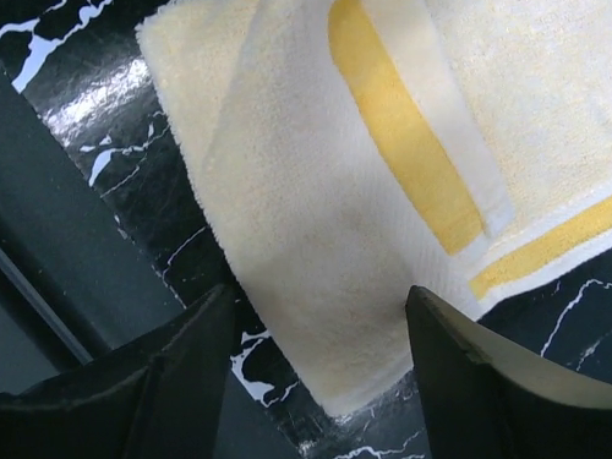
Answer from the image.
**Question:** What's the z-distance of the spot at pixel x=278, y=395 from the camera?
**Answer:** 6.7 inches

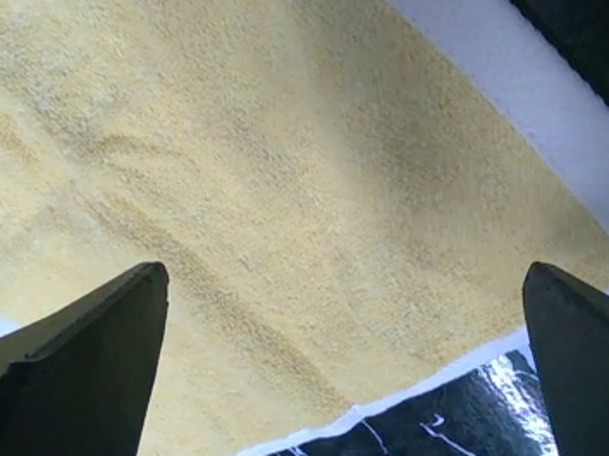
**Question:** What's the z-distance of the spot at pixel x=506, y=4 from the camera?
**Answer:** 5.0 inches

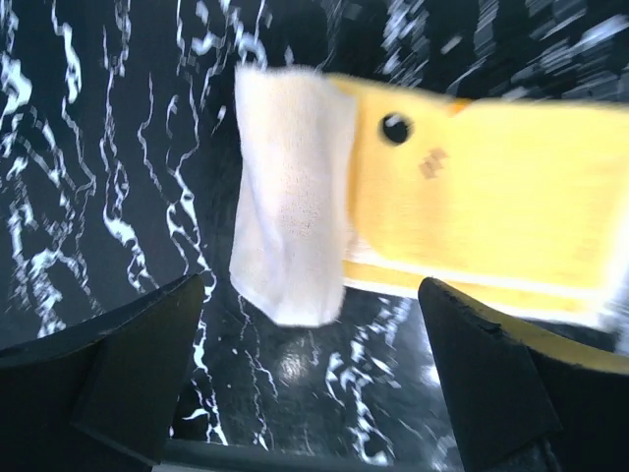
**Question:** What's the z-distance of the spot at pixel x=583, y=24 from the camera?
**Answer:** 8.6 inches

